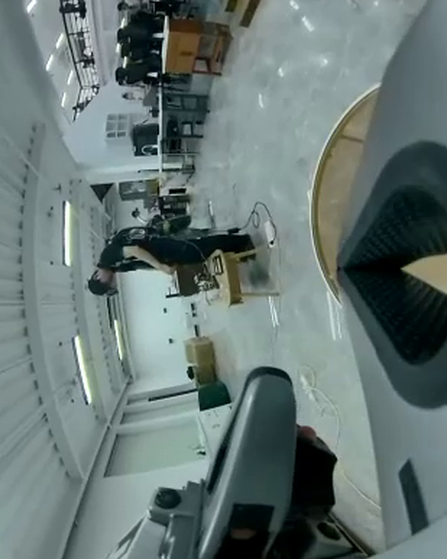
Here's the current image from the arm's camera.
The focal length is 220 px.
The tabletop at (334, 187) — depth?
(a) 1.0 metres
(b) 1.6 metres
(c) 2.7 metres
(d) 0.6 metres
d
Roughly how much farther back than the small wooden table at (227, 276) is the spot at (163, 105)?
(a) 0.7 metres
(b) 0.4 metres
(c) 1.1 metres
c
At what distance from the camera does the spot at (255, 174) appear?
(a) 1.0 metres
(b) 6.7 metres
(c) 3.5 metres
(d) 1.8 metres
d
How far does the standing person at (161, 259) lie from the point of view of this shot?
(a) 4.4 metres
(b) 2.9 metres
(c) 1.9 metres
c
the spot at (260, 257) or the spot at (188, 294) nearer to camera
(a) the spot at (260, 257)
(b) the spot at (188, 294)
a
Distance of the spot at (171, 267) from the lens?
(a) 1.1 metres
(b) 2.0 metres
b
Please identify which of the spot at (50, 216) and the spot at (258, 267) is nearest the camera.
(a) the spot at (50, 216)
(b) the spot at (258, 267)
b
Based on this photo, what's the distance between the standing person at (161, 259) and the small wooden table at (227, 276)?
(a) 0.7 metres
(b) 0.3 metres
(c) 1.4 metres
a
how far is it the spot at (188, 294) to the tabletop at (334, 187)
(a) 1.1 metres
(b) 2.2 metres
b
